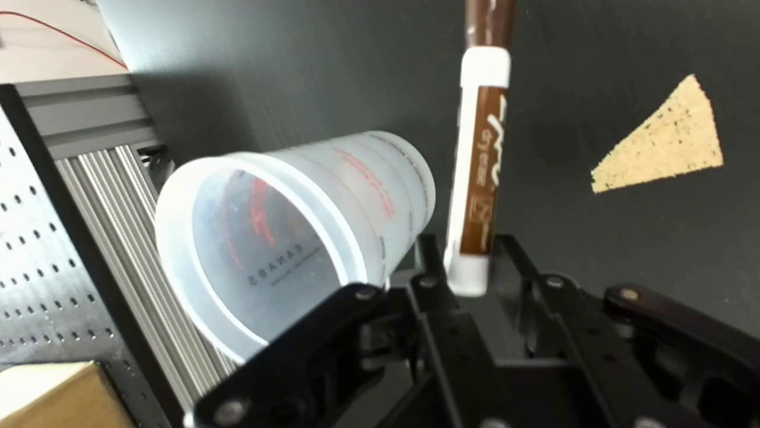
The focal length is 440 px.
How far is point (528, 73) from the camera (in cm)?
19.8
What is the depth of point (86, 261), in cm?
27.8
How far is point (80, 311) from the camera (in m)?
0.301
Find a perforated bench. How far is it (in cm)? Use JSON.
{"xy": [53, 261], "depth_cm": 29.4}
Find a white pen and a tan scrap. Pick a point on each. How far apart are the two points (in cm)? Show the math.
White pen: at (482, 166), depth ≈ 15.5 cm
Tan scrap: at (665, 142), depth ≈ 18.4 cm
Offset in the image plane ≈ 8.4 cm
Depth offset = 18.4 - 15.5 = 2.9 cm
Straight-line distance = sqrt(offset in the image plane^2 + depth offset^2) = sqrt(8.4^2 + 2.9^2) = 8.9 cm
